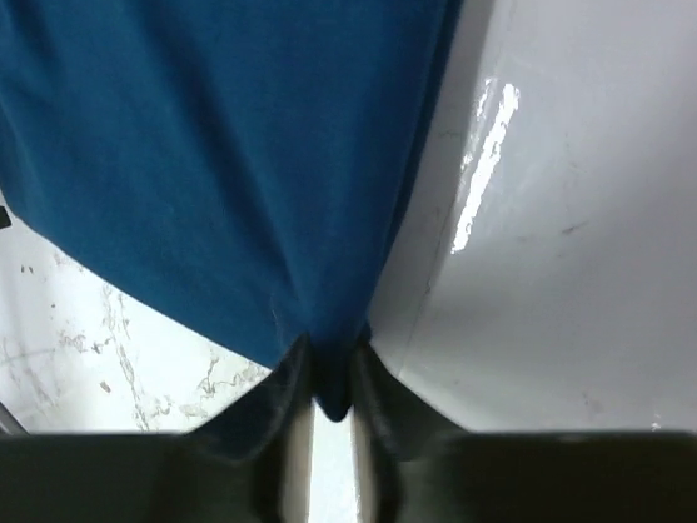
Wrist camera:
Operator: Which one's nearer, the point at x=119, y=403 or the point at x=484, y=200?
Robot: the point at x=484, y=200
Operator: From this vantage point, how far off is the point at x=278, y=323?
Robot: 6.5 inches
Operator: Does the point at x=413, y=357 sit beyond the 9 inches mark from the camera?
Robot: no
Operator: Find the depth of the point at x=342, y=461.
Robot: 7.1 inches
